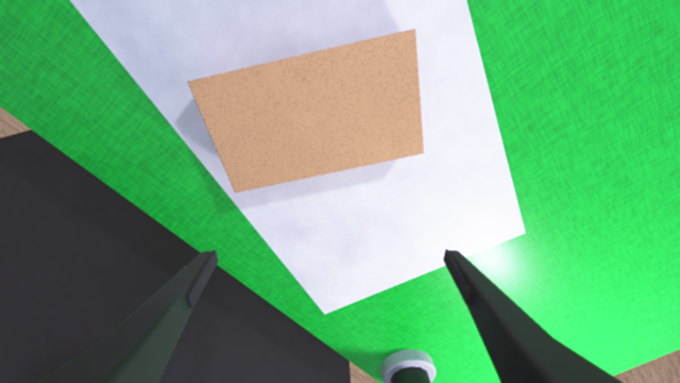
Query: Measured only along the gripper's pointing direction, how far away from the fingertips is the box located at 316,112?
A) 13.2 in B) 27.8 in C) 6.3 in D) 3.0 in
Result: C
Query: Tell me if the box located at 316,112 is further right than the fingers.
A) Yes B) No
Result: B
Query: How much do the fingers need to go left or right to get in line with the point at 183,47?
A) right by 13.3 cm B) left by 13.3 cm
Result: B
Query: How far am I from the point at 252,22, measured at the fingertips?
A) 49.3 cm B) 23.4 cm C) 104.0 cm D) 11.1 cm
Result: B
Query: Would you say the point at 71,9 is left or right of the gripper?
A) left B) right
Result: A
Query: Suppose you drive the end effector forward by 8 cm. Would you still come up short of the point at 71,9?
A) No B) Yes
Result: B
